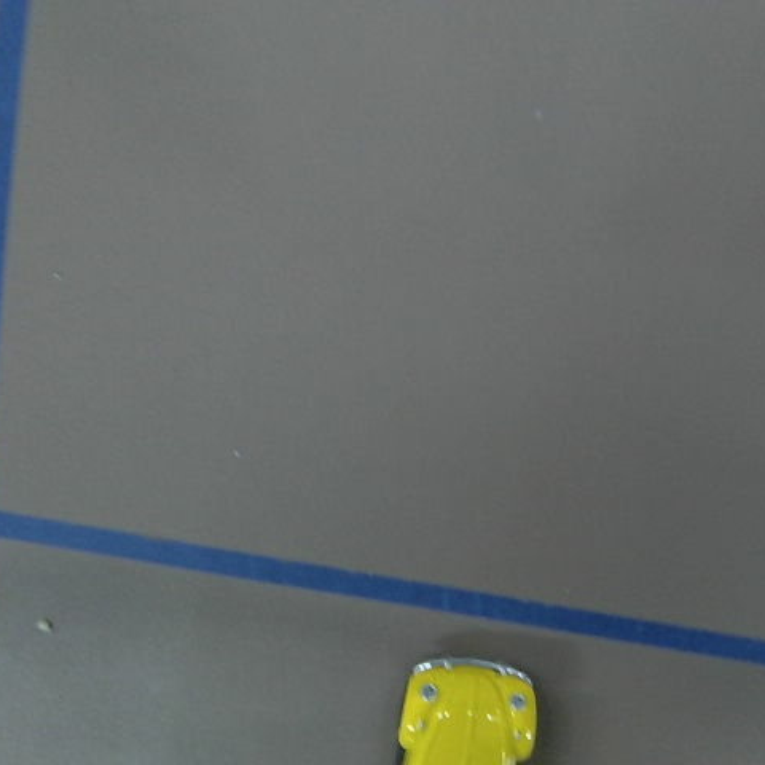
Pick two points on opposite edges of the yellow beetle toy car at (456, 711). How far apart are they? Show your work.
Real size ≈ 4.7 cm
Opposite edges: (402, 711), (536, 711)
Size in pixels = 536 - 402 = 134 px
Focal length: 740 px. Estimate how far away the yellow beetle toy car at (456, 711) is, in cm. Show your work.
Distance from the camera = focal length * real size / size in pixels = 740 * 4.7 / 134 = 26.0 cm
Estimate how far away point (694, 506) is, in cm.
26.7
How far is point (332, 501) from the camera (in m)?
0.26
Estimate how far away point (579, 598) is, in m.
0.27
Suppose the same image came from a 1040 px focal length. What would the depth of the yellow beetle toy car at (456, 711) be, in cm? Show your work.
Distance from the camera = focal length * real size / size in pixels = 1040 * 4.7 / 134 = 36.5 cm
